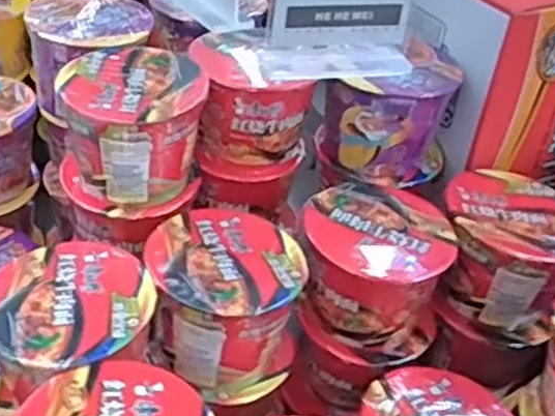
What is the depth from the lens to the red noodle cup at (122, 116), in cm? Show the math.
Opposite edges: (131, 46), (131, 205)
Physical size across the view: about 14.7 cm
Size in pixels = 205 - 46 = 159 px
Focal length: about 730 px
Depth = focal length * physical size / size in pixels = 730 * 14.7 / 159 = 67.5 cm
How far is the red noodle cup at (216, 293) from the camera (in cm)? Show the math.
Opposite edges: (222, 208), (222, 402)
Physical size across the view: about 16.8 cm
Size in pixels = 402 - 208 = 194 px
Depth = focal length * physical size / size in pixels = 730 * 16.8 / 194 = 63.2 cm
